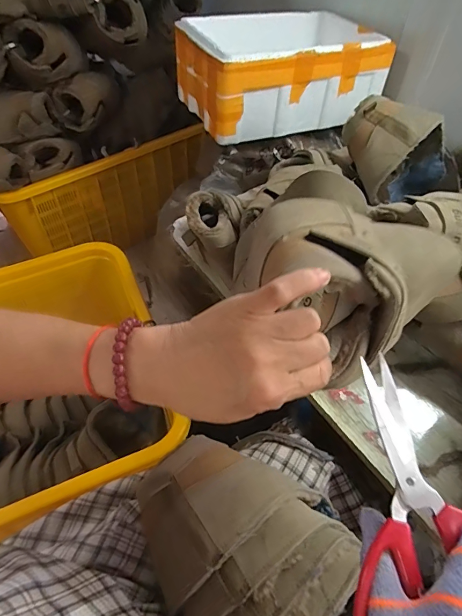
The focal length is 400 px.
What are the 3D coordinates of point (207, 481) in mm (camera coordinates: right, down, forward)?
(-22, 160, 368)

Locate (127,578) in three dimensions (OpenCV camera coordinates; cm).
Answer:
(-10.4, 27.2, 40.1)

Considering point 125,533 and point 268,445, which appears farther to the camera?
point 268,445

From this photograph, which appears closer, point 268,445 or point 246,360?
point 246,360

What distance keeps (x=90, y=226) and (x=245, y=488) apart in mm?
1130

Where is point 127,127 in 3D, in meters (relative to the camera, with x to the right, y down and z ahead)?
(-0.311, -0.542, 1.186)

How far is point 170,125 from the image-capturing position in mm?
1236

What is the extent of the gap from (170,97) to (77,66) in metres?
0.276

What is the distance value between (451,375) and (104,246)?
732 mm

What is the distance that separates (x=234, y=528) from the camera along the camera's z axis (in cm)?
33.7

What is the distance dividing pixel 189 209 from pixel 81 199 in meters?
0.772

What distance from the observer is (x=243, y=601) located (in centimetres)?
31.6

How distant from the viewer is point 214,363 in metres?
0.249

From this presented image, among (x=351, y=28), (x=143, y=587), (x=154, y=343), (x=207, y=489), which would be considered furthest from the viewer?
(x=351, y=28)

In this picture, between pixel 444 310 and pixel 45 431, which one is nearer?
pixel 444 310

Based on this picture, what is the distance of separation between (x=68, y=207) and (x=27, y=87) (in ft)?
1.094

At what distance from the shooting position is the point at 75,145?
1.153m

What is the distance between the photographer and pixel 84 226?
1282mm

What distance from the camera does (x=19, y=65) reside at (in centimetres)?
89.6

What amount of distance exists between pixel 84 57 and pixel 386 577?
1.219m

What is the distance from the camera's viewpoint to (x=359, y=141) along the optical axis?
62.5 centimetres

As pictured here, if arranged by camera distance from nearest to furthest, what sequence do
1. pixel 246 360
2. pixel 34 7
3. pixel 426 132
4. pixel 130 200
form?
pixel 246 360
pixel 426 132
pixel 34 7
pixel 130 200

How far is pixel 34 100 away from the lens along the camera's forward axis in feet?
3.205
